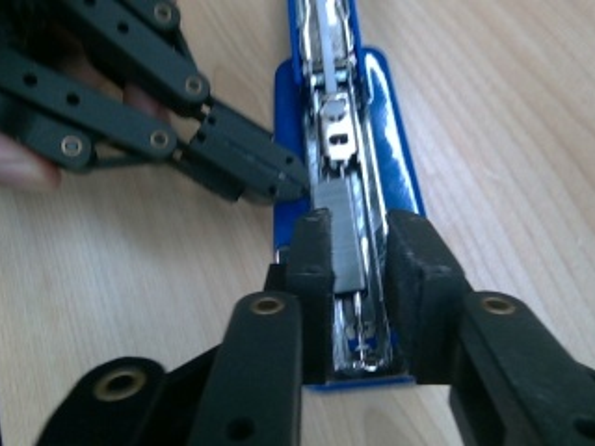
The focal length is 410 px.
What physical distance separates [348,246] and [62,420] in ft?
0.28

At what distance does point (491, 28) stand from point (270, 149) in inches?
4.83

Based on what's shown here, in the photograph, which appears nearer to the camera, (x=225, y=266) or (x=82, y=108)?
(x=82, y=108)

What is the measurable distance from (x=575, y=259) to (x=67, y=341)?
0.637ft

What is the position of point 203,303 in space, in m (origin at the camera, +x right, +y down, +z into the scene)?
(-0.036, 0.031, 0.158)

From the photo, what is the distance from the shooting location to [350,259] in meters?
0.12

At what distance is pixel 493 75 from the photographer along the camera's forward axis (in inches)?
6.57

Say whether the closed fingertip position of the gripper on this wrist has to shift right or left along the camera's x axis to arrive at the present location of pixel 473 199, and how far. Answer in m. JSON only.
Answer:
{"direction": "right", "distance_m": 0.051}

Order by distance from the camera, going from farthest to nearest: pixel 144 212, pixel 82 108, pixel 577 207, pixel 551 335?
pixel 144 212, pixel 577 207, pixel 82 108, pixel 551 335

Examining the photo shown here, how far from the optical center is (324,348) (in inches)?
2.80

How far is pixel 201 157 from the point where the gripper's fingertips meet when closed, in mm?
54

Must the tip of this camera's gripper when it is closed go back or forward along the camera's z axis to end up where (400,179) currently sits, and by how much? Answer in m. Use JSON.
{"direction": "forward", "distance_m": 0.035}

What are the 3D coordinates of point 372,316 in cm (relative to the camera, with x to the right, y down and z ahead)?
(2.2, 2.7, 11.6)

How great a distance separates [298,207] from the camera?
15.0 centimetres

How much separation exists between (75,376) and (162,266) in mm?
51

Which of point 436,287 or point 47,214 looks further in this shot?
point 47,214

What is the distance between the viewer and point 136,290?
165mm

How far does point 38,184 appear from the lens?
0.12m

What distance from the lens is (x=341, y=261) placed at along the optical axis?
0.380ft

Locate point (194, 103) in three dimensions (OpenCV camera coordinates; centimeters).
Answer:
(-3.1, -3.6, 12.3)

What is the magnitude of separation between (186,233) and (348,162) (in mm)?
75

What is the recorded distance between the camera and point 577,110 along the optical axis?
0.511ft

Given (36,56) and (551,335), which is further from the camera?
(36,56)

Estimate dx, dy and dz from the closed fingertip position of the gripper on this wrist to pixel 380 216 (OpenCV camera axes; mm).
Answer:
(10, -9, 19)

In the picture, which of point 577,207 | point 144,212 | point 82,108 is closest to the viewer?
point 82,108

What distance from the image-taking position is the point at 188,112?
0.421ft

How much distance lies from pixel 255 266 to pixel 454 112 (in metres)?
0.10
